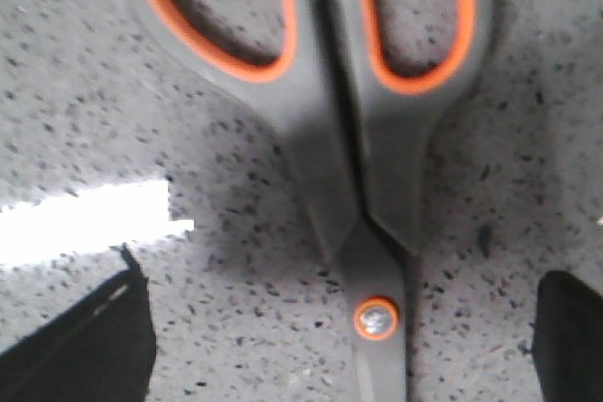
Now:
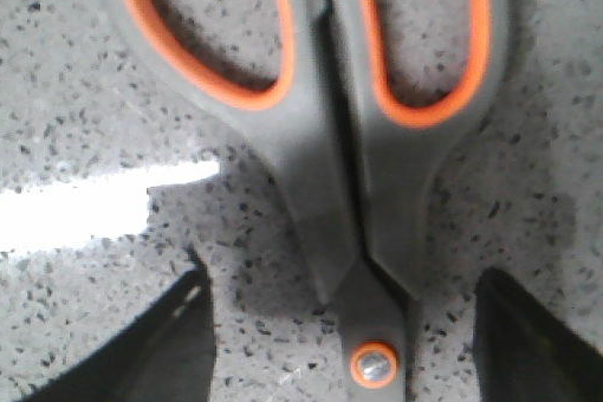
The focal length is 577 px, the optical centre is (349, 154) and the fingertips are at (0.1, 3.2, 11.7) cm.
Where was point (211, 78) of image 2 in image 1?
[219, 54]
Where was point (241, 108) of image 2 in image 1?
[248, 80]
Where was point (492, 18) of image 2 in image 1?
out of view
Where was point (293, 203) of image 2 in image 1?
[298, 169]
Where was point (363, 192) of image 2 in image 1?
[362, 157]
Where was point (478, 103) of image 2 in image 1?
[466, 70]
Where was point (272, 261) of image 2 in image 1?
[279, 227]
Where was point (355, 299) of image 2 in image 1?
[357, 257]
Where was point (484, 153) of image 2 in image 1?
[474, 119]
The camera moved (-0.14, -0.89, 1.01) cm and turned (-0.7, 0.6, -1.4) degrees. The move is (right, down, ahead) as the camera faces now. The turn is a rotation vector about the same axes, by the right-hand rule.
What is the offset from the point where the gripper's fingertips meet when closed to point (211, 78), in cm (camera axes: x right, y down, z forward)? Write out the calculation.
Match in image 1: (219, 54)
Lens distortion: small
With the camera's turn undone = (219, 54) rotated by (0.7, -0.6, 1.4) degrees = (215, 43)
Parallax in y = 43 - 78 = -35 px
Pixels from centre = 43 - 154 = -111 px
Depth = (focal length · move down - pixels from centre · move ahead) / parallax = (577 · (-0.89) - (-111) · 1.01) / (-35) = (-513.53 - (-112.11)) / (-35) = -401.42 / (-35) = 11.5 cm
Right of the camera = (x - centre x) · depth / focal length = (211 - 349) · 11.5 / 577 = -2.8 cm
Down from the camera = (y - centre y) · depth / focal length = (78 - 154) · 11.5 / 577 = -1.5 cm
From the fingertips = (right, down, depth) - fingertips = (-2.8, -1.5, 11.5) - (0.1, 3.2, 11.7) = (-2.9, -4.7, -0.2) cm
Between the fingers? no
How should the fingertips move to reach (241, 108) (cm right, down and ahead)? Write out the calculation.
Match in image 1: (248, 80)
Lens distortion: small
With the camera's turn undone = (248, 80) rotated by (0.7, -0.6, 1.4) degrees = (244, 70)
Parallax in y = 70 - 108 = -38 px
Pixels from centre = 70 - 154 = -84 px
Depth = (focal length · move down - pixels from centre · move ahead) / parallax = (577 · (-0.89) - (-84) · 1.01) / (-38) = (-513.53 - (-84.84)) / (-38) = -428.69 / (-38) = 11.3 cm
Right of the camera = (x - centre x) · depth / focal length = (241 - 349) · 11.3 / 577 = -2.1 cm
Down from the camera = (y - centre y) · depth / focal length = (108 - 154) · 11.3 / 577 = -0.9 cm
From the fingertips = (right, down, depth) - fingertips = (-2.1, -0.9, 11.3) - (0.1, 3.2, 11.7) = (-2.2, -4.1, -0.4) cm
Between the fingers? no
